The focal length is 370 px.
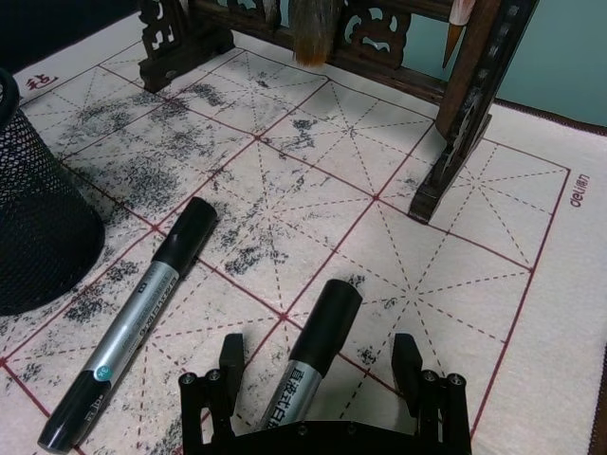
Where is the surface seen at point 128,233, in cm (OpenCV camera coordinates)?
(-10.8, 0.4, 23.2)

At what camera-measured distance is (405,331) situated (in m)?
0.191

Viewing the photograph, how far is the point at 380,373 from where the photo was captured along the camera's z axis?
17.9 centimetres

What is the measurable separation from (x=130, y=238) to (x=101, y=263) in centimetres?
2.2

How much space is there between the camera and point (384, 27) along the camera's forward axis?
0.716 ft

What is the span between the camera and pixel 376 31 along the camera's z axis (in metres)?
0.223

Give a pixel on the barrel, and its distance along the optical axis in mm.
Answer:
(291, 392), 159 mm

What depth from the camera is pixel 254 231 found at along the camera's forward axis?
0.231m

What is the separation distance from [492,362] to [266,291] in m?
0.119

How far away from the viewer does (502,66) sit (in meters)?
0.184

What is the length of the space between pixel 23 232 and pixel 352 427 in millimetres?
169

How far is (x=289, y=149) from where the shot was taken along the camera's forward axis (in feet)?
0.906

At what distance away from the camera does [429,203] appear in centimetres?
22.3

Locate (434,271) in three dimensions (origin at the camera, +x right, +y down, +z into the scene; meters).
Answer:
(0.076, 0.025, 0.212)

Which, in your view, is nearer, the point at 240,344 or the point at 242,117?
the point at 240,344

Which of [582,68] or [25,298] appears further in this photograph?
[582,68]

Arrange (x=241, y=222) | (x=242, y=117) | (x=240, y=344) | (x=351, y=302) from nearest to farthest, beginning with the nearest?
(x=240, y=344)
(x=351, y=302)
(x=241, y=222)
(x=242, y=117)

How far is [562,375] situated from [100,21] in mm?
516
